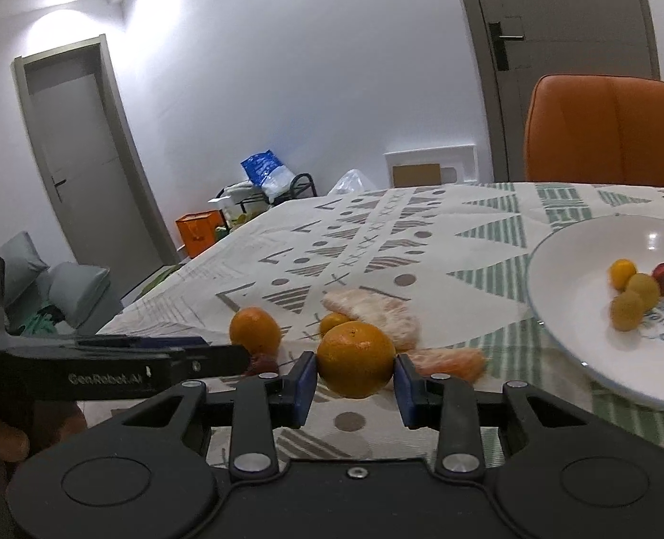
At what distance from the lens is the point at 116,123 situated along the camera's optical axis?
2.136 meters

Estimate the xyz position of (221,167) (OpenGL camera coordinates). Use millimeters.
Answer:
(-754, 689, -2253)

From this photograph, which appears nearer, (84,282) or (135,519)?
(135,519)

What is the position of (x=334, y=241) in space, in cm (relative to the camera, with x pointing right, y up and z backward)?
(0.3, 3.3, -42.1)

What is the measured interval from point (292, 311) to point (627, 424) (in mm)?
270

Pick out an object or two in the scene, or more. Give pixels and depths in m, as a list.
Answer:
- white bowl (581, 266): 0.220 m

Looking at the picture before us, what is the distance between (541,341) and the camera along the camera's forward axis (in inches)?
7.76

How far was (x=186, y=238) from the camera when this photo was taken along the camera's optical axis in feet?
8.410

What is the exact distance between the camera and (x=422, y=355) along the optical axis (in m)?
0.199

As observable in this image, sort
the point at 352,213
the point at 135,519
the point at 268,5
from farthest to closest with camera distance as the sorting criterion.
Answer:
the point at 268,5, the point at 352,213, the point at 135,519

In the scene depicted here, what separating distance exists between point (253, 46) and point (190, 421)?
212.3 cm

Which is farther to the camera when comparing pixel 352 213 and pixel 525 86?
pixel 525 86

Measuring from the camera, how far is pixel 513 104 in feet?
4.272

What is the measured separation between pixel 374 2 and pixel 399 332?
1710 millimetres

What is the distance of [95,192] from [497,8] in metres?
2.719

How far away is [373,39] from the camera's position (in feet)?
4.686

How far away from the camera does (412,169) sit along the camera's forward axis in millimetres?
1647

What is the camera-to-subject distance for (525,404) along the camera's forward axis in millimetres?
73
